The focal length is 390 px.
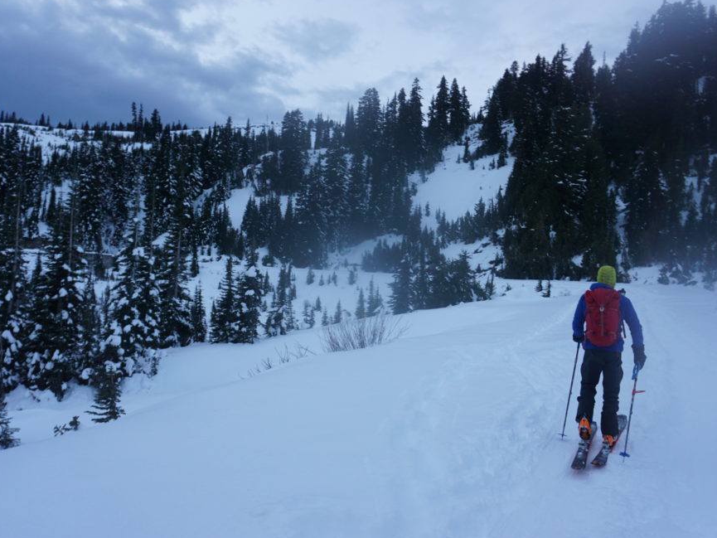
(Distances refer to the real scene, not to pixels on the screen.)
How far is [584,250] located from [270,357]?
2956cm

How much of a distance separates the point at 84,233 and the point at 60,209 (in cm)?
3840

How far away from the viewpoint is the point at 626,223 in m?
38.4

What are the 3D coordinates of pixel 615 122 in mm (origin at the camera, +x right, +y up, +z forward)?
(32080, 18282, 47134)

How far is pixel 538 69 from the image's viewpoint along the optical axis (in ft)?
222

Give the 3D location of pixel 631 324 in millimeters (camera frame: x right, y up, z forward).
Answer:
(3056, -621, 4194)

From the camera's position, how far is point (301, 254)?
58.1 meters

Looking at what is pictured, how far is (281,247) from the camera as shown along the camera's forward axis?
58.5 metres

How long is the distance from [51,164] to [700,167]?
353ft

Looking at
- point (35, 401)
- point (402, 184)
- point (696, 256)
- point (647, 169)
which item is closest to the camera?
point (35, 401)

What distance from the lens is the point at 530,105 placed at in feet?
194

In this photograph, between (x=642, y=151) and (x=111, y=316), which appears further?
(x=642, y=151)

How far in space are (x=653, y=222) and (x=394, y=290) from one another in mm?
24794

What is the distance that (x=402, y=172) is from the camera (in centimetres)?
6508

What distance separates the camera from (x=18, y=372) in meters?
23.0

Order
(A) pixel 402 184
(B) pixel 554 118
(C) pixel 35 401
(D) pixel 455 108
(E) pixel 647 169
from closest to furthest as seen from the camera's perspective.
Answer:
(C) pixel 35 401
(E) pixel 647 169
(B) pixel 554 118
(A) pixel 402 184
(D) pixel 455 108

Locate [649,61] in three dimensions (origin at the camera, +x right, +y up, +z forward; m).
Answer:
(36.82, 26.19, 47.66)

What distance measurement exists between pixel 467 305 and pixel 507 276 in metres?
18.6

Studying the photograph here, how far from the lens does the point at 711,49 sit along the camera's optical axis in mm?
46876

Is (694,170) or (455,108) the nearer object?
(694,170)

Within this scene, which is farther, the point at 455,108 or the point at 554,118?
the point at 455,108

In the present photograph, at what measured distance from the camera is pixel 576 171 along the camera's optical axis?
3960 centimetres

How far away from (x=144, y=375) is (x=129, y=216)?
54.3 metres
